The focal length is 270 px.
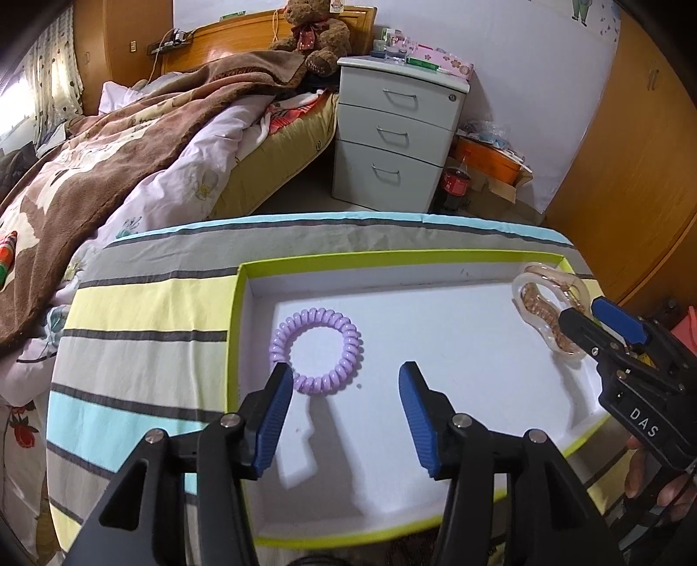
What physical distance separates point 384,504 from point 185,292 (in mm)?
188

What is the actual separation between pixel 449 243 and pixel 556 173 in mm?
1285

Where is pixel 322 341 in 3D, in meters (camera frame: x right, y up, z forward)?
(-0.013, -0.025, 0.160)

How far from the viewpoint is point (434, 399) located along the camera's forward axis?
0.090 m

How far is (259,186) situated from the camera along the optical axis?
0.608 m

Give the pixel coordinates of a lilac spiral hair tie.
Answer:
[317, 351]

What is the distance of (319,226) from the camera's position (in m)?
0.215

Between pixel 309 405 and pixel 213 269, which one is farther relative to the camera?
pixel 213 269

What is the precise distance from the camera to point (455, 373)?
15.5cm

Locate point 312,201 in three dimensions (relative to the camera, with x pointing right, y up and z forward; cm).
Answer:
(-12.5, 38.7, 100.8)

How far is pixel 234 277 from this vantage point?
0.593 ft

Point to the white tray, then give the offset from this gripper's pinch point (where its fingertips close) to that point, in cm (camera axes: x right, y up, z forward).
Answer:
(244, 314), offset (-5.7, 2.6, 1.6)

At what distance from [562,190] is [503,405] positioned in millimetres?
1338

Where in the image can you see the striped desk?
[144,305]

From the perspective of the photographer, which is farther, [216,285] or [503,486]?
[216,285]

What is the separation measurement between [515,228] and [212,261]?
1.011 ft

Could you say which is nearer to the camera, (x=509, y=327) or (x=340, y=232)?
(x=509, y=327)

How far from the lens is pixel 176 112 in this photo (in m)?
0.525

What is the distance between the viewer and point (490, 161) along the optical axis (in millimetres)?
848

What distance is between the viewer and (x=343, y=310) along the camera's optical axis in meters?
0.172
